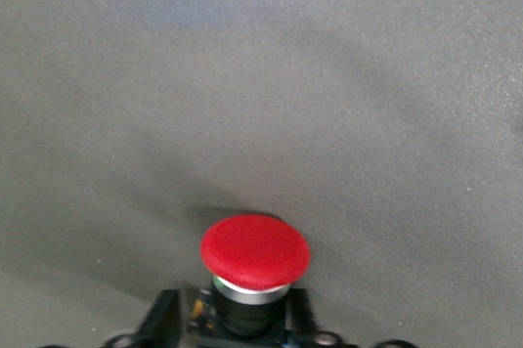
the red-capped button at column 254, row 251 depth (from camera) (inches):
5.1
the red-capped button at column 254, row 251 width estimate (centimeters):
3.8
